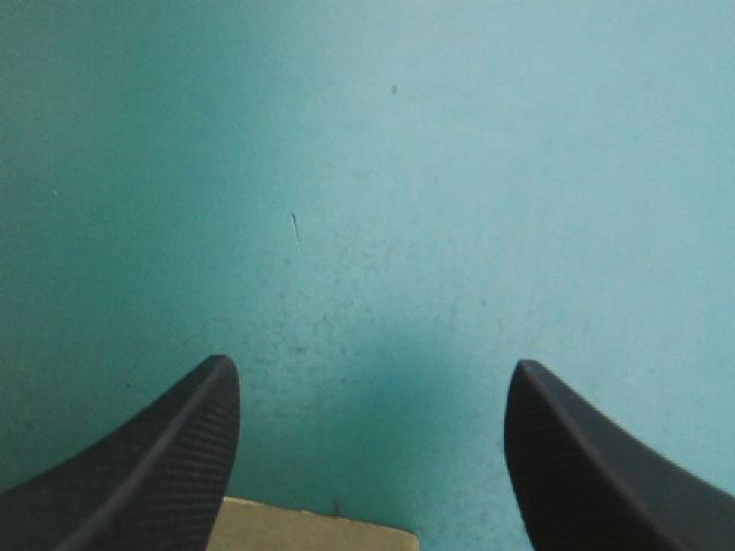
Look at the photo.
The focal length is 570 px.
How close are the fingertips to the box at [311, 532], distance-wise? Around 7 in
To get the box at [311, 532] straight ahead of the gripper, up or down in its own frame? Down
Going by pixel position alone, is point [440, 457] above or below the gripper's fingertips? Below
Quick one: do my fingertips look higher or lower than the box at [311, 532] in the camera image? Higher
